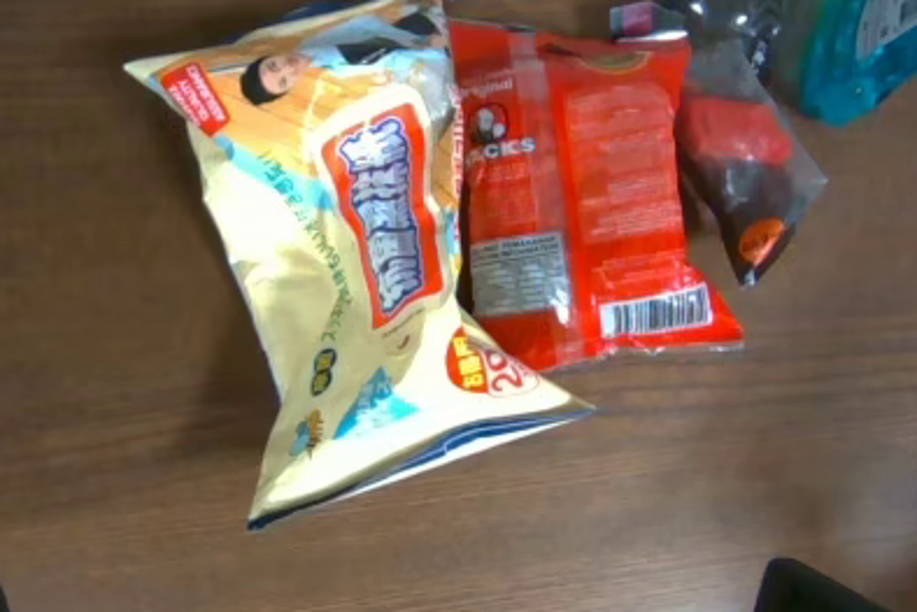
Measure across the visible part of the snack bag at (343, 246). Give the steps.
Actual size: about 18.2 cm
Endpoints: (269, 28), (420, 468)
Size in the image = sqrt((420 - 269)^2 + (468 - 28)^2) = 465 px
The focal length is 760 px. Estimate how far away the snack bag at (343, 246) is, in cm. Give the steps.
Depth = focal length * actual size / size in the image = 760 * 18.2 / 465 = 29.7 cm
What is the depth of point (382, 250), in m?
0.280
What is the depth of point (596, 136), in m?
0.304
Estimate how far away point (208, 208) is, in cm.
31.2
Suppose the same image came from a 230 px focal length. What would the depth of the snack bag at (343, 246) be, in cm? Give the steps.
Depth = focal length * actual size / size in the image = 230 * 18.2 / 465 = 9.0 cm
